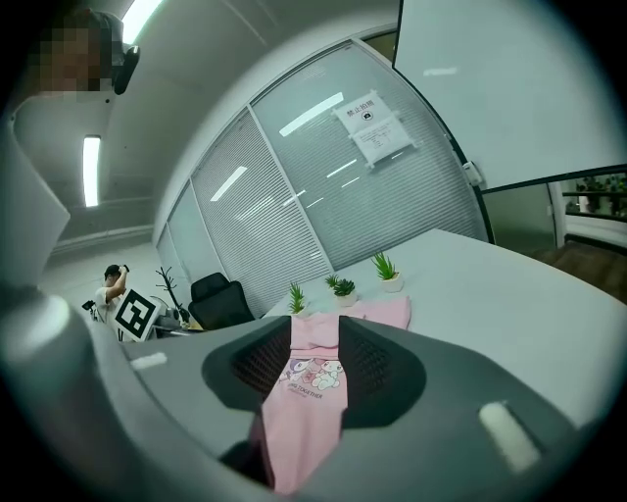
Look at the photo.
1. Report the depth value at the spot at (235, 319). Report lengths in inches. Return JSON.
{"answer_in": 45.4}
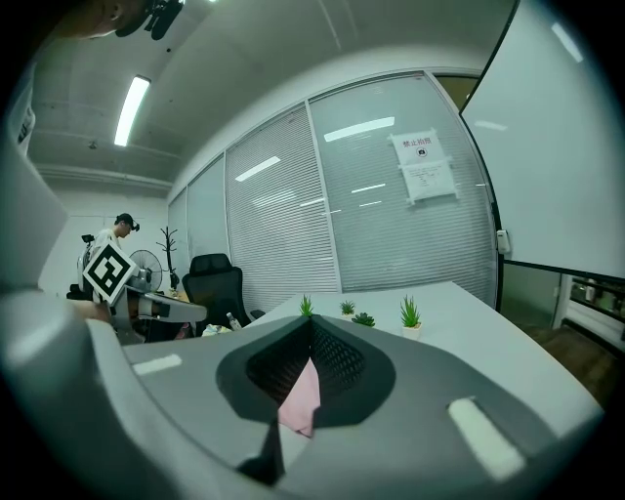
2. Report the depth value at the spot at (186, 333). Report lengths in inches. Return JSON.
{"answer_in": 27.8}
